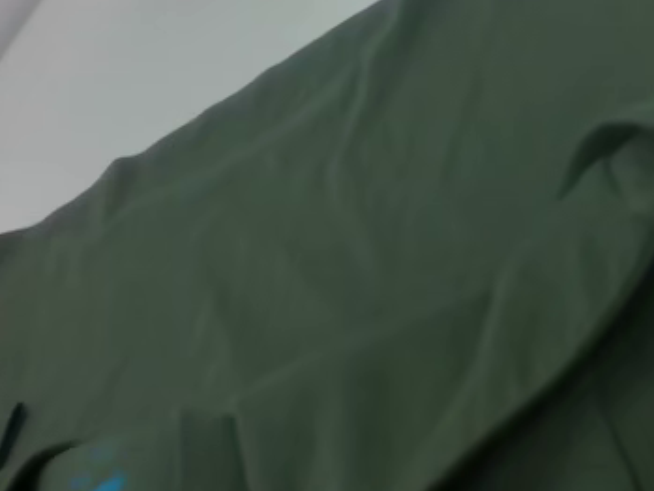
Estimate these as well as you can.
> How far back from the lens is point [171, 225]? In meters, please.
About 0.550 meters
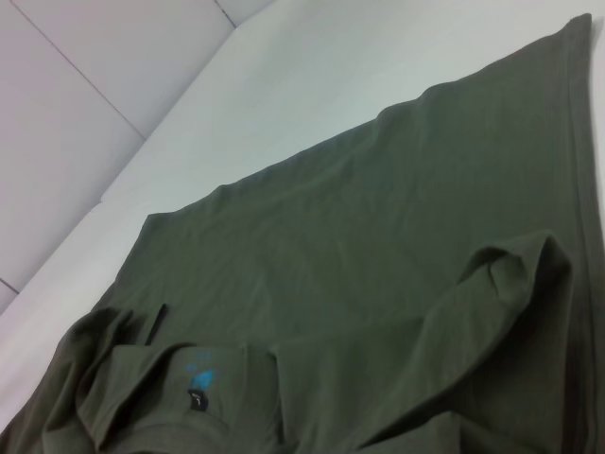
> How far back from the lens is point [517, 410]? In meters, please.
About 0.243 meters
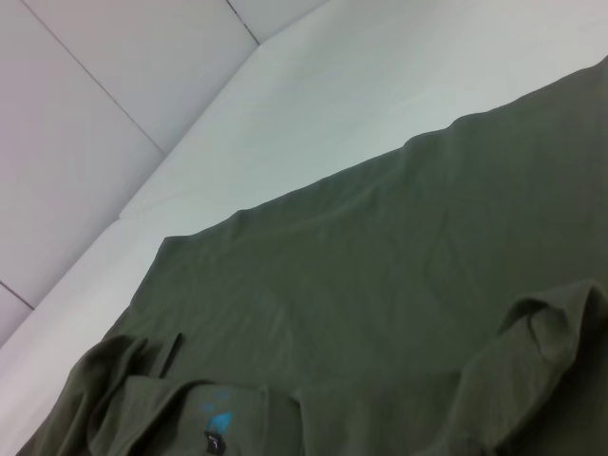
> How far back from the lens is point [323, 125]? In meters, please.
About 0.696 meters
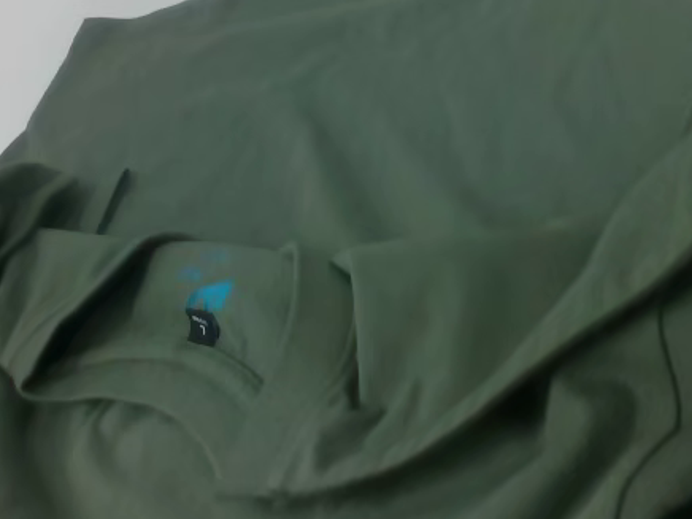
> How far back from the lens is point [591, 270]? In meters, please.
About 0.300 meters
